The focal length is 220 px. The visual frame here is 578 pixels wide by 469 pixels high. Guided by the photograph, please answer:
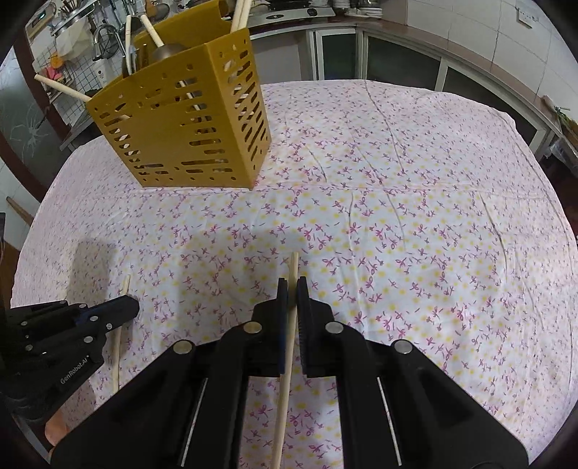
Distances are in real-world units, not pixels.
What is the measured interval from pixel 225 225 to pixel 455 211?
19.9 centimetres

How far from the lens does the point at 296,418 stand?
0.101m

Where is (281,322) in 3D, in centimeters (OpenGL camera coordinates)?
(-0.3, -3.8, -8.5)

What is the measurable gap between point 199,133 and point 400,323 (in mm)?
195

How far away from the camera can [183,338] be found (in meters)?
0.133

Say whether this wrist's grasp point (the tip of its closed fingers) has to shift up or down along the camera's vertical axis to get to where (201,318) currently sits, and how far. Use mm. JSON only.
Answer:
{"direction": "down", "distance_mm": 26}

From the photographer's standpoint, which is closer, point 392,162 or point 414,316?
point 414,316

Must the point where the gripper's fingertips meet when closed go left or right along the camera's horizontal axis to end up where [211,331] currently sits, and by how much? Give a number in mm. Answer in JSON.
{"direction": "left", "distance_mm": 54}

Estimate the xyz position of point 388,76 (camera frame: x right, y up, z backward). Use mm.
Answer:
(543, 833, -911)

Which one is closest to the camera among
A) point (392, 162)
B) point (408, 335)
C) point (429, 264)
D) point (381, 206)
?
point (408, 335)

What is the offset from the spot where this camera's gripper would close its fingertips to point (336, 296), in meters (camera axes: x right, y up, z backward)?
(0.030, -0.007, -0.010)

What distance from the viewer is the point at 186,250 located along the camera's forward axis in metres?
0.170

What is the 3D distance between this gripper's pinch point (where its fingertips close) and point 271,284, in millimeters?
23

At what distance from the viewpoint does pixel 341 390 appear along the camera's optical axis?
5.4 cm

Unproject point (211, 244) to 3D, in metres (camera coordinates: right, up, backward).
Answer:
(-0.061, -0.012, -0.170)

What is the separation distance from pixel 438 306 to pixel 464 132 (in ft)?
0.793

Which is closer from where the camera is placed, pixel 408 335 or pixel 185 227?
pixel 408 335

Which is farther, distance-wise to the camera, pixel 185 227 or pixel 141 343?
pixel 185 227

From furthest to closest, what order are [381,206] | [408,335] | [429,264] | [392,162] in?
[392,162] > [381,206] > [429,264] > [408,335]

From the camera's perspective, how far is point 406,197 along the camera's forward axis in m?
0.168

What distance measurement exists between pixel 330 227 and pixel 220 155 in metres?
0.103

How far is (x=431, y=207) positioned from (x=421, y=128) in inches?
4.82

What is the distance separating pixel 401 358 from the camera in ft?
0.198

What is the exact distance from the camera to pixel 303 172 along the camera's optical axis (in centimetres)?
19.6

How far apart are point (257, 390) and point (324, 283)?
85 millimetres

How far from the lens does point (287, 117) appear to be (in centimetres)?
24.4

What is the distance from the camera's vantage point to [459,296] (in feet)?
0.397
